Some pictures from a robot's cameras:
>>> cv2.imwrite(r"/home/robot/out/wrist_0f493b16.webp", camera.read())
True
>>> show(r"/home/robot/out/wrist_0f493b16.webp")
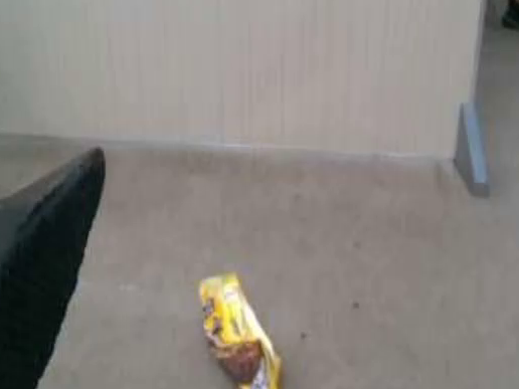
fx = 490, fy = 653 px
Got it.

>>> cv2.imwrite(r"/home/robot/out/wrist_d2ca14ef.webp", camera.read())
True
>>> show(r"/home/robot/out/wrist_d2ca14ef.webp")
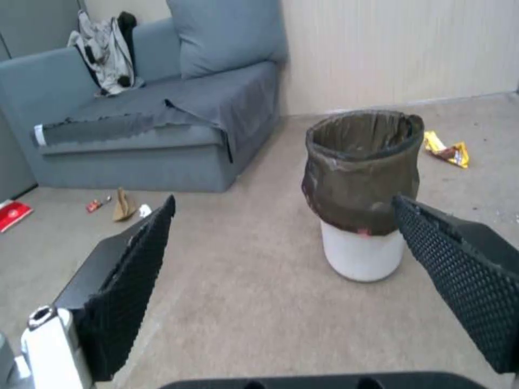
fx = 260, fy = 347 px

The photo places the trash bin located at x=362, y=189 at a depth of 518 mm.
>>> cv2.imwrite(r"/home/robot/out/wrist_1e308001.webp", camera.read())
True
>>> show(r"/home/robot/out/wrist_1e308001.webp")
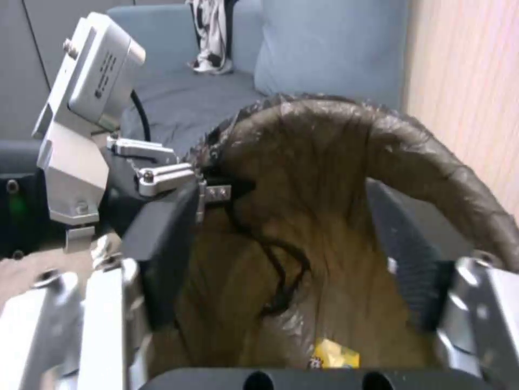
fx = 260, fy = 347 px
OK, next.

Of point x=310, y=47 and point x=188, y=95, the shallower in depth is point x=310, y=47.
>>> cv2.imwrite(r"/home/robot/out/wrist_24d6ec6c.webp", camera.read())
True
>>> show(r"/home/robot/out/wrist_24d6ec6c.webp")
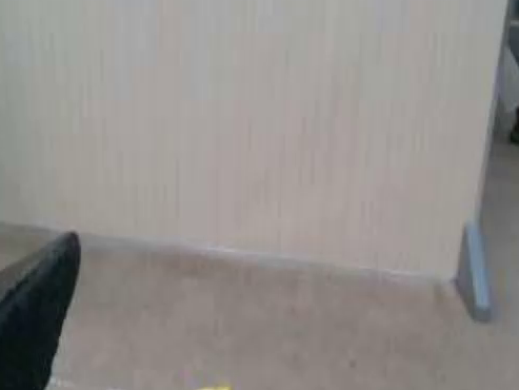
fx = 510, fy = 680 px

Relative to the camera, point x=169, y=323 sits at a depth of 949 mm.
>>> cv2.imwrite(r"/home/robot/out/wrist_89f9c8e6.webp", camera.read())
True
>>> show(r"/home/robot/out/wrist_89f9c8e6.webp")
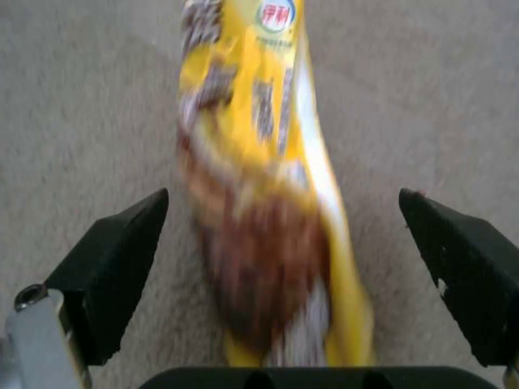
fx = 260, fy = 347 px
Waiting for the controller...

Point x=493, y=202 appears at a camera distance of 167 mm.
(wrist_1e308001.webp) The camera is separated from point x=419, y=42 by 723 mm.
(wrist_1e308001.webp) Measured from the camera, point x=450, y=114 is 701 mm away.
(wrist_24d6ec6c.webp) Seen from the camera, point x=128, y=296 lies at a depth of 1020 mm.
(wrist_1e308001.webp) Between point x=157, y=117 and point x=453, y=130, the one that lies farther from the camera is point x=157, y=117.
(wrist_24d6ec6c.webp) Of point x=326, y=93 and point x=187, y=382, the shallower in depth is point x=187, y=382.
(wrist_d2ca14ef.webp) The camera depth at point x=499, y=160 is 925 mm.
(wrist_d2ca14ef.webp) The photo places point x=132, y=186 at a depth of 1370 mm.
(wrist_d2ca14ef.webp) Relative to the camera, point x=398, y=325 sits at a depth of 546 mm.
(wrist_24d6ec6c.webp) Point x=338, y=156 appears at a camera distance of 1123 mm.
